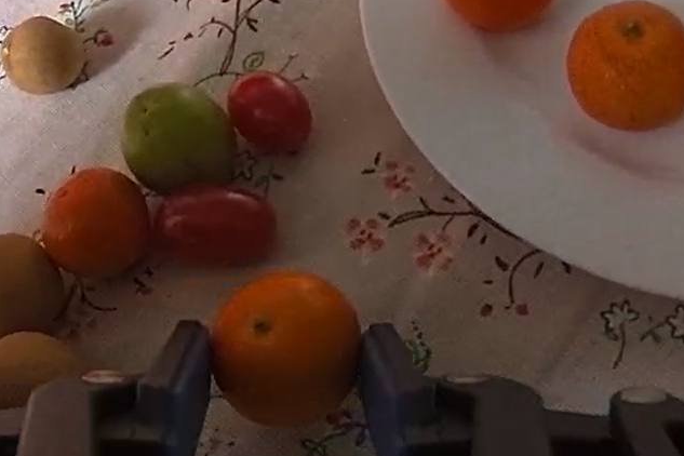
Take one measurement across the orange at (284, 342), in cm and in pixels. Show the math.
Actual size ≈ 2.9 cm
Opposite edges: (284, 270), (284, 427)
Apparent size = 427 - 270 = 157 px
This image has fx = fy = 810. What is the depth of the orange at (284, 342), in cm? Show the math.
Distance from the camera = focal length × actual size / apparent size = 810 × 2.9 / 157 = 15.0 cm
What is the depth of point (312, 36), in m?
0.239
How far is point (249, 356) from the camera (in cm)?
13.8
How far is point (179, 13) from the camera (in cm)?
26.4
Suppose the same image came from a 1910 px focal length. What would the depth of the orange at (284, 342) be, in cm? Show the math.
Distance from the camera = focal length × actual size / apparent size = 1910 × 2.9 / 157 = 35.3 cm
